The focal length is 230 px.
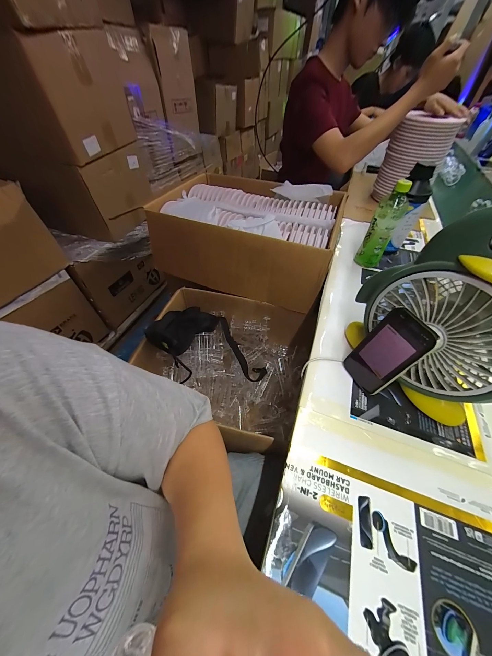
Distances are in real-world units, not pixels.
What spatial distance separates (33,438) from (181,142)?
1.856 meters

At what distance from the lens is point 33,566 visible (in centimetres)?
14.3

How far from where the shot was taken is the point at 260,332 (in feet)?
2.506

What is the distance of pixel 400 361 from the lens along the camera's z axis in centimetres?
34.1

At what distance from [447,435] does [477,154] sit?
5.648ft

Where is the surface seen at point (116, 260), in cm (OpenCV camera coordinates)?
(-65.1, -34.1, 113.7)

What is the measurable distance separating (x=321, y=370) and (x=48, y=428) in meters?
0.389

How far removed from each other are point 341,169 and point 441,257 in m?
0.665

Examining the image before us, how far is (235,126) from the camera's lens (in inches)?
79.96

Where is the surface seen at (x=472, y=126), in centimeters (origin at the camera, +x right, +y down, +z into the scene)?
(149.4, -132.8, 149.3)

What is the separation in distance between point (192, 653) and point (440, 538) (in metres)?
0.365

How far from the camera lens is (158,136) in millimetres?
1287

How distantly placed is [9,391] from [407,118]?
110.3 cm

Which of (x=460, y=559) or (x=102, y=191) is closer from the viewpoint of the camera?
(x=460, y=559)

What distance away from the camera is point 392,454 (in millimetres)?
342

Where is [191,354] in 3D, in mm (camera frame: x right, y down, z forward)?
(-174, 86, 719)

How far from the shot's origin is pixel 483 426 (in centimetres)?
36.6

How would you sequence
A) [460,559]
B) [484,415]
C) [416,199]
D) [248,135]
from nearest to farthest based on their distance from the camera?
[460,559] → [484,415] → [416,199] → [248,135]

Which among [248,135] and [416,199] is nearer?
[416,199]

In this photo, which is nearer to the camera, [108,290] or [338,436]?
[338,436]

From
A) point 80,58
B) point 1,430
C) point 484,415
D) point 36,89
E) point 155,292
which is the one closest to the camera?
point 1,430

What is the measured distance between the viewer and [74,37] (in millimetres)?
780

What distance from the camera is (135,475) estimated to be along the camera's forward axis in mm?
219
